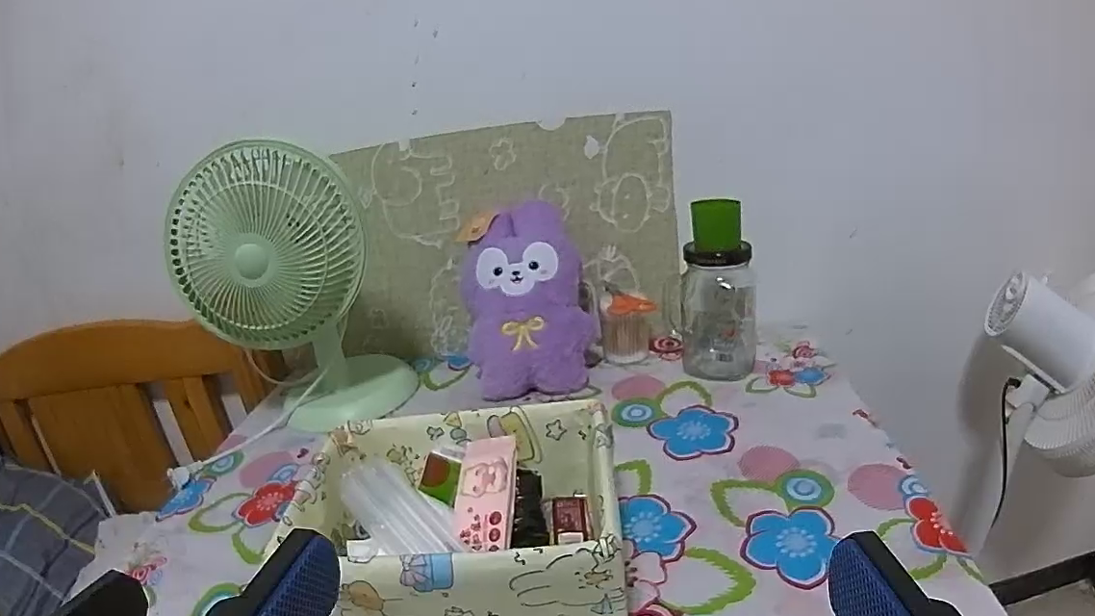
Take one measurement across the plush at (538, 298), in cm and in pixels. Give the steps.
Real span ≈ 12.1 cm
Endpoints: (467, 308), (577, 293)
Span in the image = √((577 - 467)² + (308 - 293)²) = 111 px
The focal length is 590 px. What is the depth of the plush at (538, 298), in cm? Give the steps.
Depth = focal length × real span / span in the image = 590 × 12.1 / 111 = 64.3 cm
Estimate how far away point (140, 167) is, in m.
0.661
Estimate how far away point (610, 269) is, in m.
0.727
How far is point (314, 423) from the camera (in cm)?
61.9
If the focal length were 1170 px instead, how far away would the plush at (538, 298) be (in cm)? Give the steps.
Depth = focal length × real span / span in the image = 1170 × 12.1 / 111 = 127.5 cm
